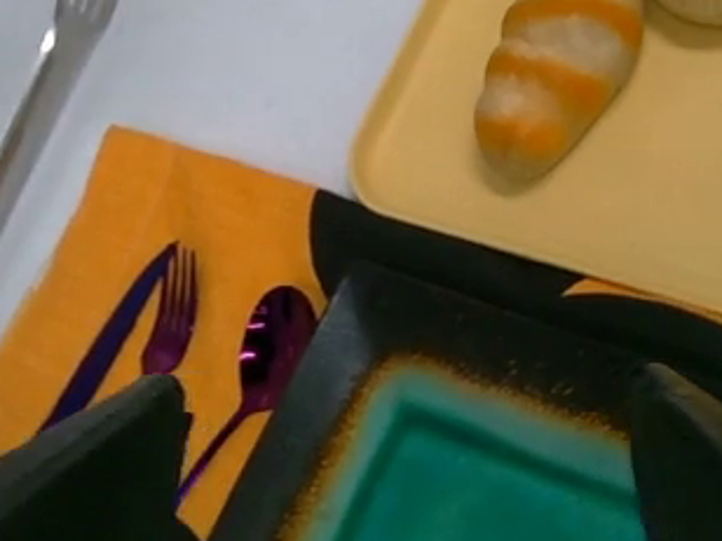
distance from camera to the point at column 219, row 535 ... 35 cm
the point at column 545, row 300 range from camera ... 34 cm
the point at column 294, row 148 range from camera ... 45 cm
